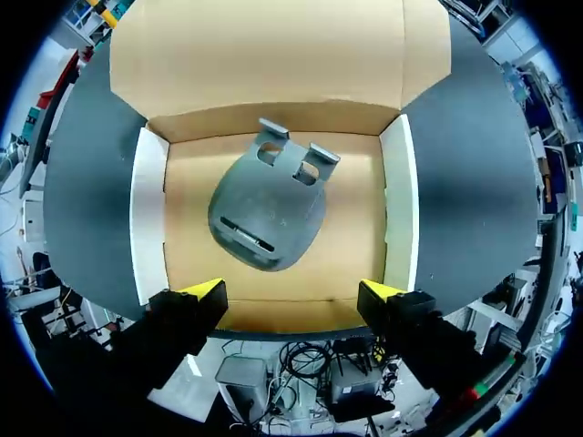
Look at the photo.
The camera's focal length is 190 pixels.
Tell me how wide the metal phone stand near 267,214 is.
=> About 3.0 inches
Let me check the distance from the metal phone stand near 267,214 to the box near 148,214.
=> About 4.0 inches
